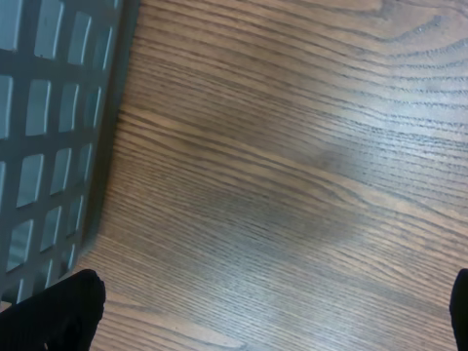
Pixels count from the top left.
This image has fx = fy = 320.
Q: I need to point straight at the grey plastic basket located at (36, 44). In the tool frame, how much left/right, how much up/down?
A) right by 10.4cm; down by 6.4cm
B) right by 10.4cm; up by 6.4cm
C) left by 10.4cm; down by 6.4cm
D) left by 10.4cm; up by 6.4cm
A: D
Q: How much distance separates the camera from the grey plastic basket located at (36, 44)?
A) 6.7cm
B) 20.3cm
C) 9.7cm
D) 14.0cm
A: D
